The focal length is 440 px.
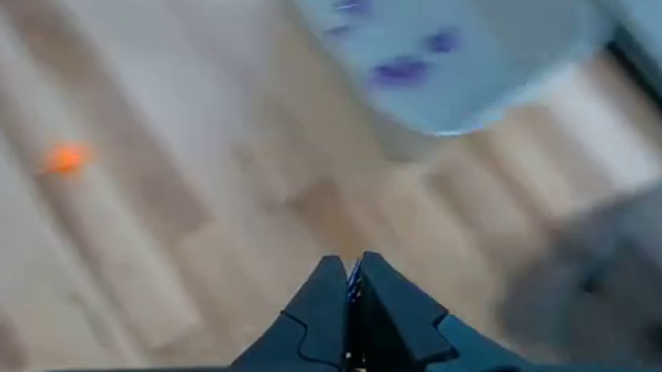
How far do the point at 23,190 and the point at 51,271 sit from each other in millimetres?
58

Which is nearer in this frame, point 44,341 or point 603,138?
point 44,341

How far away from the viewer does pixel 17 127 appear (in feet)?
0.965

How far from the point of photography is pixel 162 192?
0.972 ft

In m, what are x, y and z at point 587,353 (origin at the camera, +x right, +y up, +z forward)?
(0.176, -0.115, 0.306)

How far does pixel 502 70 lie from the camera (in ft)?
1.112

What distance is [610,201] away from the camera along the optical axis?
331 mm

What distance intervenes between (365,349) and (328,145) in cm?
23.4

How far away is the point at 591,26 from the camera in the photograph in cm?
26.8

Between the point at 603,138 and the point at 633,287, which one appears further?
the point at 603,138

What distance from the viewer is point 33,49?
307 mm

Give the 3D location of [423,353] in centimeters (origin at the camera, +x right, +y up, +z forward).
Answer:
(1.3, -2.3, 6.2)

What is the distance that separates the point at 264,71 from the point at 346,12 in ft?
0.250

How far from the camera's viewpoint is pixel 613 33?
354 mm

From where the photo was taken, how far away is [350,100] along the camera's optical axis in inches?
12.48

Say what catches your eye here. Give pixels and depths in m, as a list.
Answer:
- orange trinket (66, 157): 0.294 m

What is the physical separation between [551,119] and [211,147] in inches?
9.94
